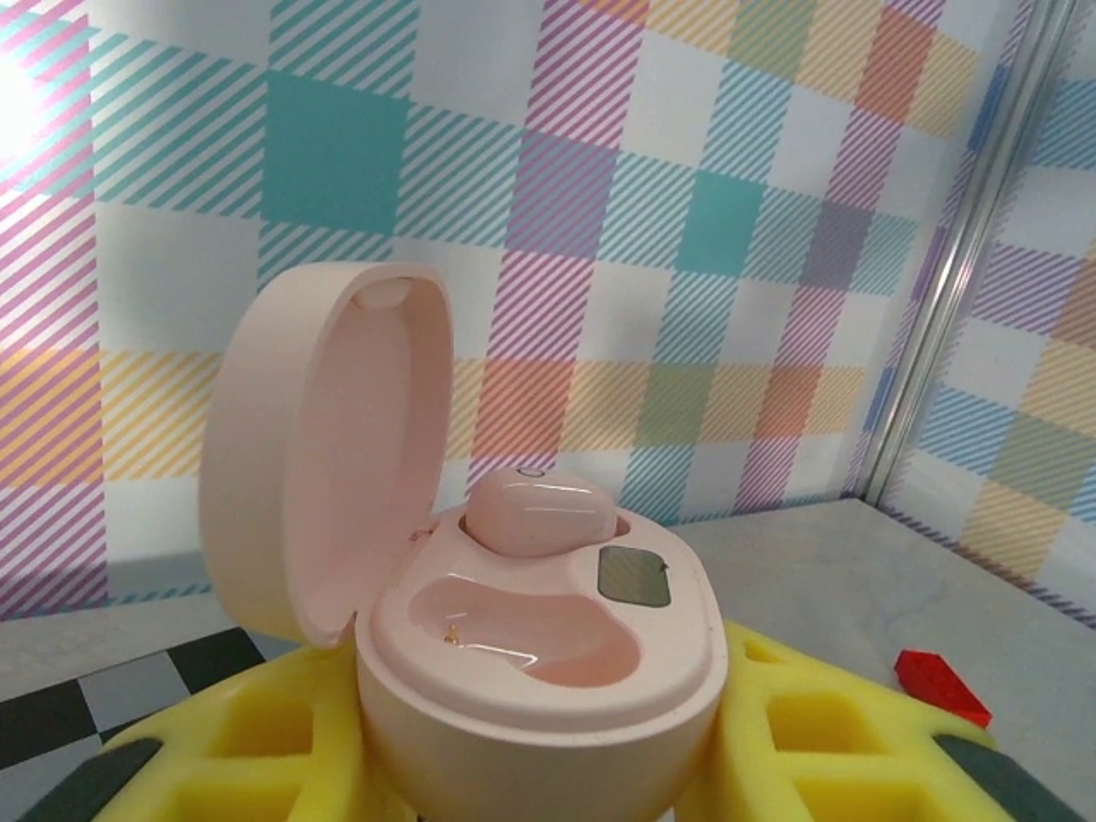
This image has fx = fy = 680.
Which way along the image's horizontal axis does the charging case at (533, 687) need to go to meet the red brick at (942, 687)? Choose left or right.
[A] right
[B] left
A
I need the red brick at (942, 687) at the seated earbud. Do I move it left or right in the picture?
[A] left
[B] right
A
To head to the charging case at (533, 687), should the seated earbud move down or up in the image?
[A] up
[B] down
B
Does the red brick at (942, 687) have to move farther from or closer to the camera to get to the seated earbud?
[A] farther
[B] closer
B
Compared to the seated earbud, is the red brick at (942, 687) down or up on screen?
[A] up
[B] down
B
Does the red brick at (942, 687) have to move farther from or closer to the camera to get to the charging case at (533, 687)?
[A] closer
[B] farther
A
